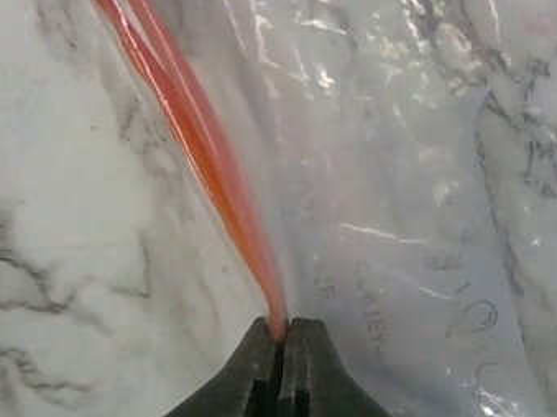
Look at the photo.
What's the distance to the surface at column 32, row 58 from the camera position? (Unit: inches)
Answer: 6.8 in
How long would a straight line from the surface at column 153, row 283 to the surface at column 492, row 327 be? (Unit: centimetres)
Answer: 8.5 cm
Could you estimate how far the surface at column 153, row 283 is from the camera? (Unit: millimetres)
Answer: 169 mm
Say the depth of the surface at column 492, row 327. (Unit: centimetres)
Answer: 14.3 cm
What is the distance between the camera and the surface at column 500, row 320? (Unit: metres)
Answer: 0.143 m
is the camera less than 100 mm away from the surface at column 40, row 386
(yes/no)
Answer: no
